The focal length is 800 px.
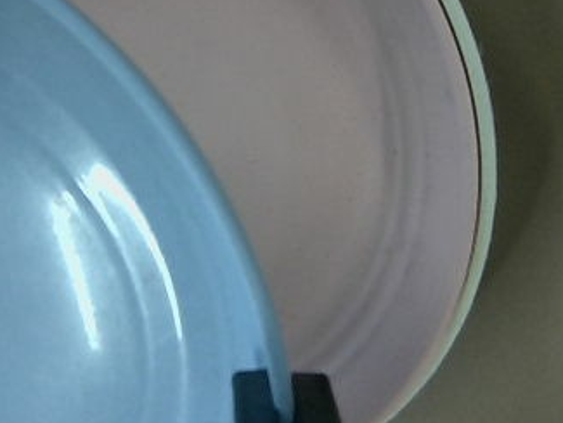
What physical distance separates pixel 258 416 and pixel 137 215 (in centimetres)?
5.4

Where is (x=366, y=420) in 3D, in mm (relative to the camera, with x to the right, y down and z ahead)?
(21, 53, 214)

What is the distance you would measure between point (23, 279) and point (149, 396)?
39mm

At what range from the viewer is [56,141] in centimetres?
17.2

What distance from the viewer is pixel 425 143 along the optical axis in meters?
0.199

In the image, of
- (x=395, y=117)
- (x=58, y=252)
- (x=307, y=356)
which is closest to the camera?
(x=58, y=252)

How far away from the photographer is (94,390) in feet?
0.607

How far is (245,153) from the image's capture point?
226mm

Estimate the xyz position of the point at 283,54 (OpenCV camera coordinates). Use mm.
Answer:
(1, -42, 213)

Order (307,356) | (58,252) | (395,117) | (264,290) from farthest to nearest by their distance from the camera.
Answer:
(307,356)
(395,117)
(58,252)
(264,290)

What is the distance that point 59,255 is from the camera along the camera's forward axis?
0.585ft

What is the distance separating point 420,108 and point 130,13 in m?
0.088

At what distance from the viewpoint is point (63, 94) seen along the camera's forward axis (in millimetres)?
167

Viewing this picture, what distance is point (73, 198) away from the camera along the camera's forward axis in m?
0.175

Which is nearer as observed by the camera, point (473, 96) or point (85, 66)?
point (85, 66)

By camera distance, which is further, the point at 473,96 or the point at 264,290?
the point at 473,96

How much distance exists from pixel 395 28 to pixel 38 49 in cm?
8.4

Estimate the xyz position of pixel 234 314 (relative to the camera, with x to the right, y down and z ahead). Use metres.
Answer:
(-0.010, 0.021, 0.165)

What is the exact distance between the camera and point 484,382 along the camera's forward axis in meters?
0.232

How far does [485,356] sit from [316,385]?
0.090m

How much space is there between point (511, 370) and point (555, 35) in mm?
91

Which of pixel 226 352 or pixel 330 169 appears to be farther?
pixel 330 169

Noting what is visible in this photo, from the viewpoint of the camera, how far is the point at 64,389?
0.612ft
